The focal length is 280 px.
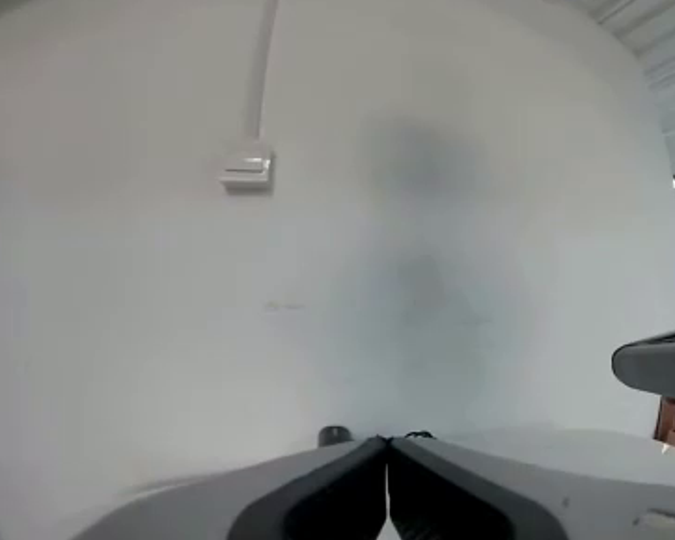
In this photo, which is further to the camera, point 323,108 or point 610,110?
point 610,110

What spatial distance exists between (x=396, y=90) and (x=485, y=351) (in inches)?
25.77

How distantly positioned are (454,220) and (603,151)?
779 millimetres

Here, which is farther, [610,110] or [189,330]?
[610,110]

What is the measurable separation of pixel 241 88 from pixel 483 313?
2.403ft

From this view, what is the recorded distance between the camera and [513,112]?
66.3 centimetres

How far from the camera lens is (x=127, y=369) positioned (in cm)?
47.2

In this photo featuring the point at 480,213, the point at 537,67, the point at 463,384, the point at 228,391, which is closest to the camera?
the point at 228,391

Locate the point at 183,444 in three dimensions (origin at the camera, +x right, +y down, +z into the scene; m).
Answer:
(-0.316, 0.330, 0.468)

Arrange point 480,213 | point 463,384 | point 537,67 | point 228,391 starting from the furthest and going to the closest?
point 537,67, point 480,213, point 463,384, point 228,391

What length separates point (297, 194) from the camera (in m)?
0.55

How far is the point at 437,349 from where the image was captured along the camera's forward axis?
560 mm

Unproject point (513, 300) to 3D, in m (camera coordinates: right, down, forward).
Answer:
(0.429, 0.068, 0.599)

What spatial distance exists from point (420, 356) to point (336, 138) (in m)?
0.49

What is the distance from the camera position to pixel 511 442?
468 millimetres

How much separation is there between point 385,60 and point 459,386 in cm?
80.3

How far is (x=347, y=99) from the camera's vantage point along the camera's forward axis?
586mm

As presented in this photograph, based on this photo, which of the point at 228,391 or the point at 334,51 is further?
the point at 334,51

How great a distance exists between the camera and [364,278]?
0.55 m

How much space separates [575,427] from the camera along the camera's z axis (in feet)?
1.95

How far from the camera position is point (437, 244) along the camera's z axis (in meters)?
0.58

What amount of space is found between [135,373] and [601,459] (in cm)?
92.3

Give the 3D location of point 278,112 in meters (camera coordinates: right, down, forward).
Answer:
(-0.128, -0.328, 0.561)
